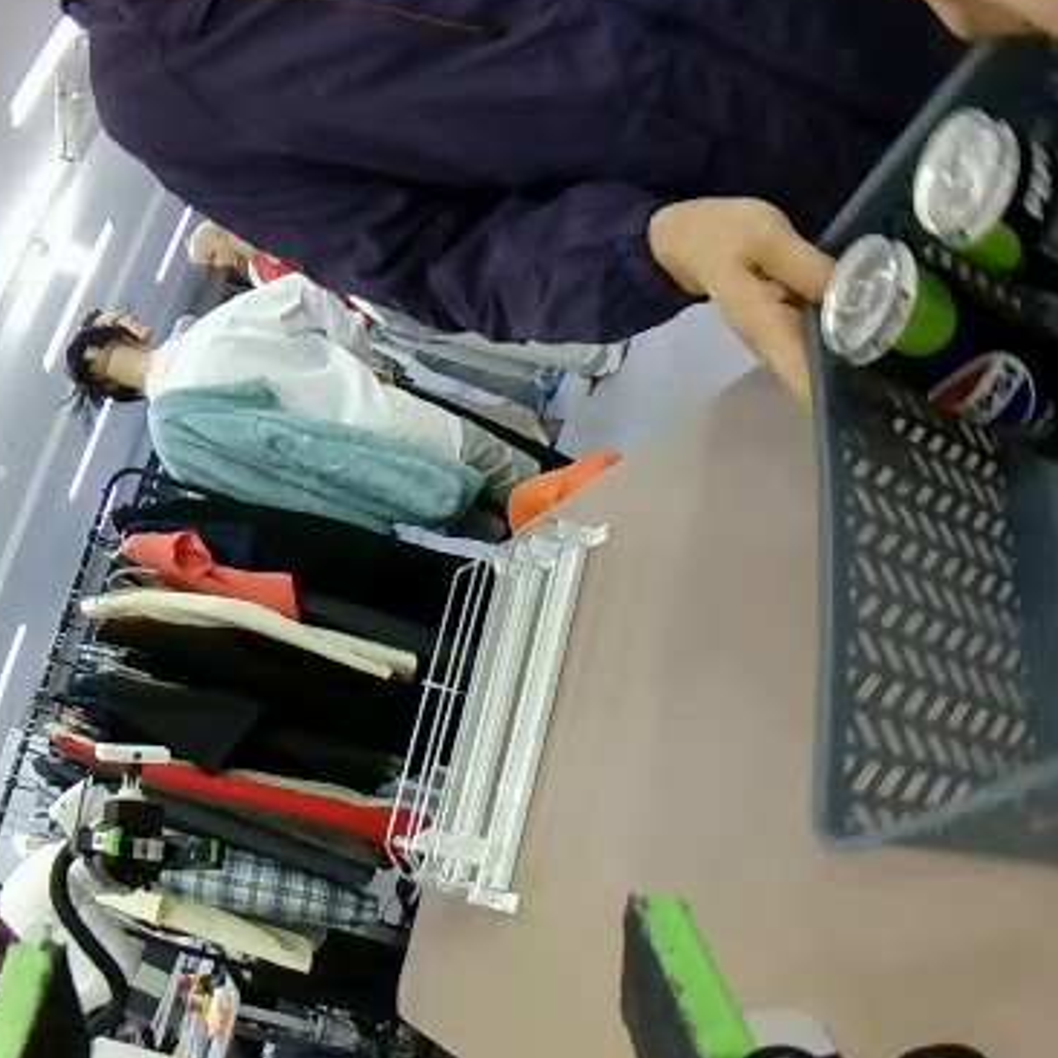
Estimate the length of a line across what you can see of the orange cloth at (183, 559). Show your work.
Real size ≈ 34.0 cm
Opposite edges: (123, 543), (293, 589)
Size in the image = √((293 − 123)² + (589 − 543)²) = 176 px
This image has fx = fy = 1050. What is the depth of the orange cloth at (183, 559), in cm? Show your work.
Depth = focal length × real size / size in the image = 1050 × 34.0 / 176 = 202.8 cm
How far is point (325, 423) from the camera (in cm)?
220.6
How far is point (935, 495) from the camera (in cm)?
43.9
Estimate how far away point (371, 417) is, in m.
2.253
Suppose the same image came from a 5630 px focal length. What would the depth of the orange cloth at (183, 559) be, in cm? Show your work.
Depth = focal length × real size / size in the image = 5630 × 34.0 / 176 = 1087.6 cm
